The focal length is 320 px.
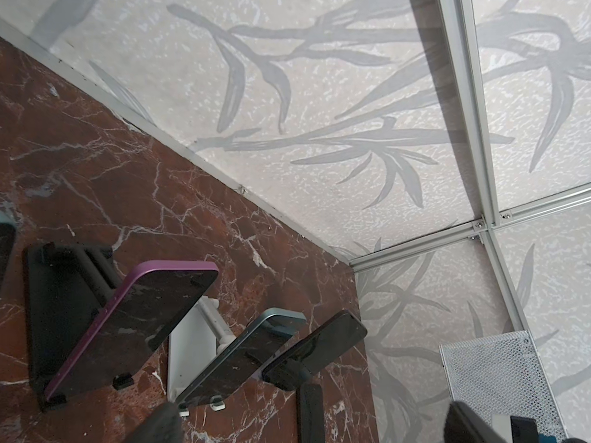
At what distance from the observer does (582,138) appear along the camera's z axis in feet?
1.894

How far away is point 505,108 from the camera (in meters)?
0.507

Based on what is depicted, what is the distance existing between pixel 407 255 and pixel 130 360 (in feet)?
2.525

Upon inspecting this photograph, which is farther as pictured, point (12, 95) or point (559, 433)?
point (559, 433)

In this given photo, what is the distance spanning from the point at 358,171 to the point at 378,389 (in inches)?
21.94

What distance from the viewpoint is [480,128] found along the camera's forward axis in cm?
48.4

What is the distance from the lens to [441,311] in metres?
0.805

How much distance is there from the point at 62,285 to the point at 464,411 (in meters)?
0.329

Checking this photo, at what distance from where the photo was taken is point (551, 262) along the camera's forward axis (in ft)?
2.317

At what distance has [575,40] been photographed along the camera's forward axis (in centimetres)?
41.6

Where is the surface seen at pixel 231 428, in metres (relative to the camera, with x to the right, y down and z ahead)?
(-0.079, 0.244, 0.399)

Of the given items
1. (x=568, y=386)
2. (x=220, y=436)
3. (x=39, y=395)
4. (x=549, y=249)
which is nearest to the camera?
(x=39, y=395)

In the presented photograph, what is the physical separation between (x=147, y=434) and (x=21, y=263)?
28.0cm

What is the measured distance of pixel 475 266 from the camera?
0.794 m

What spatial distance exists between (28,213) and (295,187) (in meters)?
0.419

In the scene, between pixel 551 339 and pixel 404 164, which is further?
pixel 551 339

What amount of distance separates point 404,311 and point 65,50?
83.8 cm

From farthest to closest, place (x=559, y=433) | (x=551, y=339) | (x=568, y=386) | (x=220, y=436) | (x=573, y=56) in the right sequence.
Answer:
1. (x=551, y=339)
2. (x=568, y=386)
3. (x=559, y=433)
4. (x=573, y=56)
5. (x=220, y=436)

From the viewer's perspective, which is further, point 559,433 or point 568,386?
point 568,386

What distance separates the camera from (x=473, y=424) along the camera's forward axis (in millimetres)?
77

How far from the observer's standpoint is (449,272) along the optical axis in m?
0.827

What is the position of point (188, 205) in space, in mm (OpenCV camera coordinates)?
(-148, -19, 461)

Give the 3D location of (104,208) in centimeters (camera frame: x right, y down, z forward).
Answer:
(-20.3, -1.2, 35.8)
